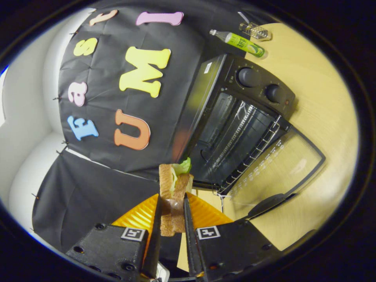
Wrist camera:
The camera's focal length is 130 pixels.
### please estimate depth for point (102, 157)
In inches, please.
Close to 36.6 in.

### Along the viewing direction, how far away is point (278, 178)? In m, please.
Roughly 0.202 m from the viewpoint.

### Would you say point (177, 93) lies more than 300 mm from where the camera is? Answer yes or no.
yes

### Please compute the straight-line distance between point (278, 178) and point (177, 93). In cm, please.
Best guess: 63.4 cm.

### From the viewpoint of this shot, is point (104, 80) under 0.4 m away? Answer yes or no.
no

